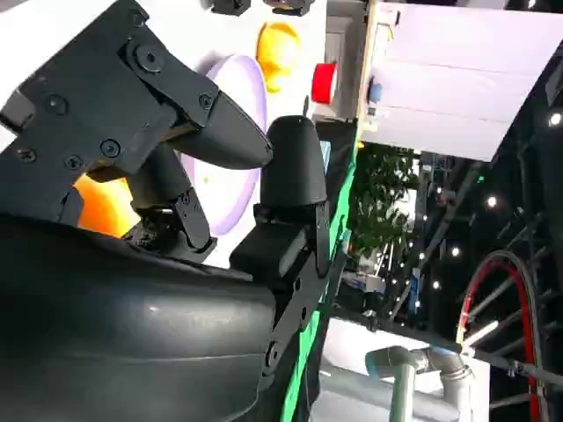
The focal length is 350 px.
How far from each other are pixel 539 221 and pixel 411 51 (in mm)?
2630

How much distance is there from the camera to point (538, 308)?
3317 mm

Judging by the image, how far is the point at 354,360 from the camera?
1.86m

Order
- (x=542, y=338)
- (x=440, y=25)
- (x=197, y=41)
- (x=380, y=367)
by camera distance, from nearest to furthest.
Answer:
(x=197, y=41)
(x=380, y=367)
(x=440, y=25)
(x=542, y=338)

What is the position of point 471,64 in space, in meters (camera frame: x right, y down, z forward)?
(1.179, -0.932, 2.117)

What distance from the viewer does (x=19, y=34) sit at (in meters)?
0.17

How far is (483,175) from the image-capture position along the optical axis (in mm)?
4536

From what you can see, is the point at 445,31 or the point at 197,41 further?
the point at 445,31

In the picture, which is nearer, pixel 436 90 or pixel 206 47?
pixel 206 47

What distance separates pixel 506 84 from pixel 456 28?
50.0 cm

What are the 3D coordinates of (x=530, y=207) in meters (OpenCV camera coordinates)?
(2.680, -0.079, 3.672)

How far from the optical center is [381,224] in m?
4.21

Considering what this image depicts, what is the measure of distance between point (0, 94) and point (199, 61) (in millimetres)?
181

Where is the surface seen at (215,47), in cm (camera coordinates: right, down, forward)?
(-6.5, -16.5, 33.7)

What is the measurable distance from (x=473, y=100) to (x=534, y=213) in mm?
2120

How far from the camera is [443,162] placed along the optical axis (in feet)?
15.33

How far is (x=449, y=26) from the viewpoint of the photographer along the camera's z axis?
200.2 centimetres

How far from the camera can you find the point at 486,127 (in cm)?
239.2

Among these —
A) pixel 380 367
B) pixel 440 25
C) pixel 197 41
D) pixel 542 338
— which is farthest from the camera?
pixel 542 338

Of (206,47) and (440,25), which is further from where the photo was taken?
(440,25)

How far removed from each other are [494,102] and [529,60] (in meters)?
0.30

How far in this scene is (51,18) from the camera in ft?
0.60
